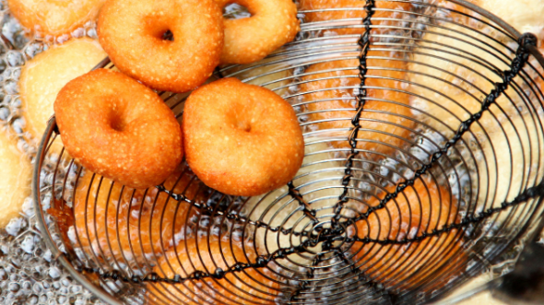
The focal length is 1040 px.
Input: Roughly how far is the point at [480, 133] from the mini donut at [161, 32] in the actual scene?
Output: 14.4 cm
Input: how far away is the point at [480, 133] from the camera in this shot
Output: 44.0 cm
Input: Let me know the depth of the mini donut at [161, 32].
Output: 40.2 cm
